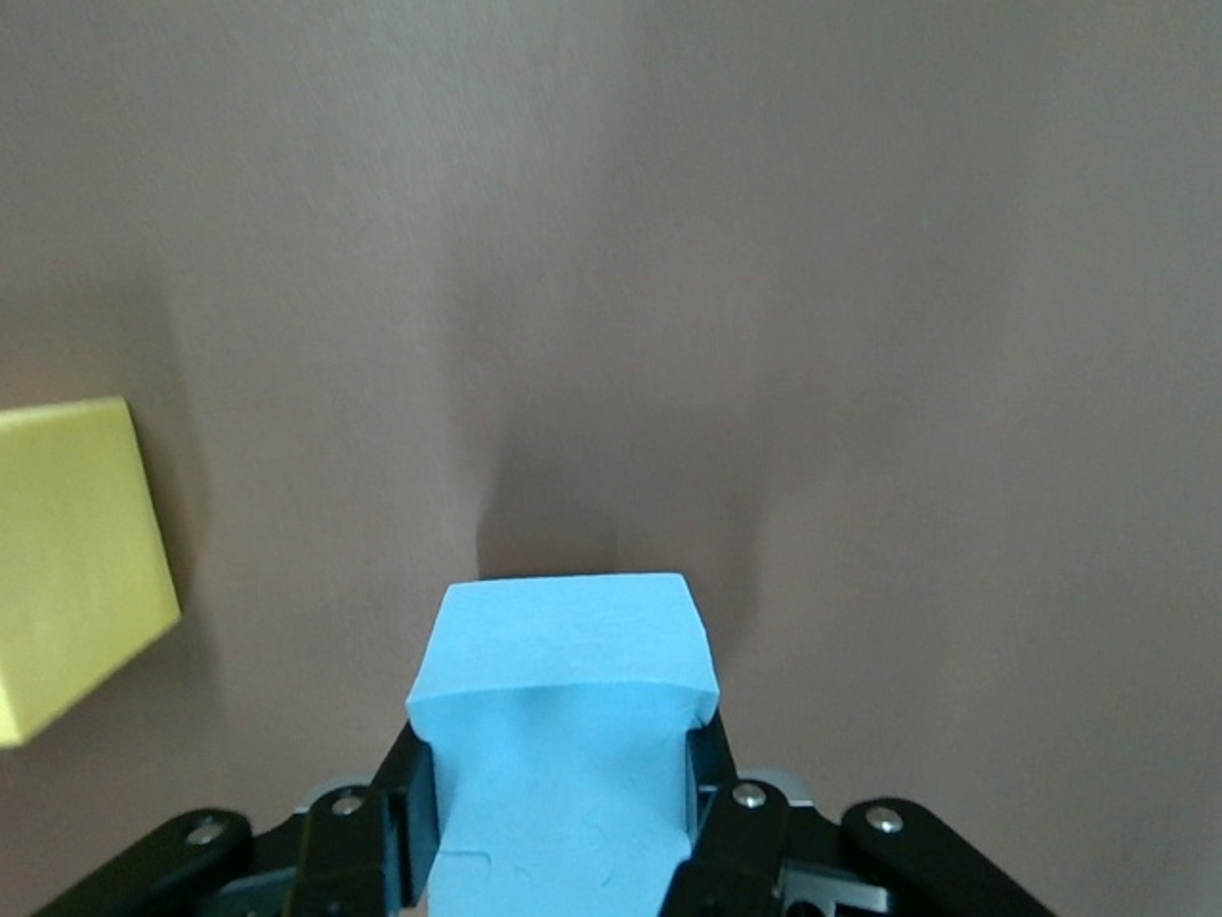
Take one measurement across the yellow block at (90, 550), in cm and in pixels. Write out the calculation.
Physical size: about 7.0 cm
Edges: (90, 400), (90, 690)
Size in pixels = 690 - 400 = 290 px
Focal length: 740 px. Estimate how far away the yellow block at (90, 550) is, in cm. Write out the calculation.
Distance = focal length * physical size / size in pixels = 740 * 7.0 / 290 = 17.9 cm
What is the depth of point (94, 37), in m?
0.172
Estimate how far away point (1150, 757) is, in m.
0.225
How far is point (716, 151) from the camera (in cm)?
18.1
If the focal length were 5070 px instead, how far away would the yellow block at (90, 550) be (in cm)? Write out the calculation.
Distance = focal length * physical size / size in pixels = 5070 * 7.0 / 290 = 122.4 cm
